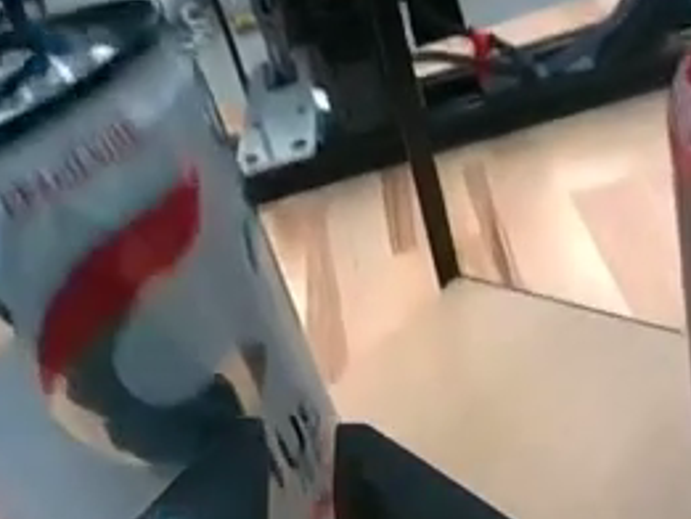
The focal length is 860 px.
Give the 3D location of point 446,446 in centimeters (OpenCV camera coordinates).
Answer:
(2.8, 5.4, 24.9)

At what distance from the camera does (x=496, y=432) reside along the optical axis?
9.81 inches

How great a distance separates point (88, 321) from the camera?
0.10 meters

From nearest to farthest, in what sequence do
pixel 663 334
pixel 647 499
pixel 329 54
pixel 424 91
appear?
pixel 647 499
pixel 663 334
pixel 329 54
pixel 424 91

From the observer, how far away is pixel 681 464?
0.22 m

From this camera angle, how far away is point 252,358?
0.390 ft

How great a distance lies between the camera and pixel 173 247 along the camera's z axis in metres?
0.11

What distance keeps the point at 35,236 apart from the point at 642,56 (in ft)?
1.48

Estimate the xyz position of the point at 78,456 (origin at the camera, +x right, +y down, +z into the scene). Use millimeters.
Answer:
(-35, 26, 108)

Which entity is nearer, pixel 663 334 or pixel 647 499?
pixel 647 499

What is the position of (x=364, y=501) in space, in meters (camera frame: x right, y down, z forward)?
(0.002, 0.025, 0.088)

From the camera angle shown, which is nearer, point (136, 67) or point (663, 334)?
point (136, 67)

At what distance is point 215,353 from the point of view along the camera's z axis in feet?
0.37

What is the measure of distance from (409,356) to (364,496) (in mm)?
203

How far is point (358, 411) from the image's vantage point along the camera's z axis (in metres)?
0.27

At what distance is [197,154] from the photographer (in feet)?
0.36

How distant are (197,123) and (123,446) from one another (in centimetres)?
4.3

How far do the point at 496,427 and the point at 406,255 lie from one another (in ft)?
0.60

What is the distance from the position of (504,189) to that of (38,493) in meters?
0.37

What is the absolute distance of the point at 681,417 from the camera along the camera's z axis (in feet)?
0.78

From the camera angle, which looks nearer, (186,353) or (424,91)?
(186,353)

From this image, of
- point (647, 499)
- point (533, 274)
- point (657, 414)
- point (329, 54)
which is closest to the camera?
point (647, 499)

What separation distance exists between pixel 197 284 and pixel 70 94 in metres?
0.03
